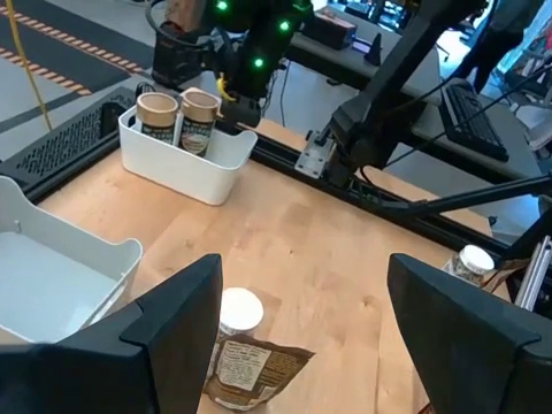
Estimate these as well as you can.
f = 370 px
need the TCP aimed at the white-capped jar located at 239,311, camera frame up or down? Answer in a sentence. The answer is down.
I need to know whether the brown packet located at 248,374 is less than 41 centimeters from the hand's fingertips. (yes/no) yes
Is the white-capped jar located at 239,311 beyond where the jaws end up after a 10 centimeters advance along their pointing direction? (yes/no) yes
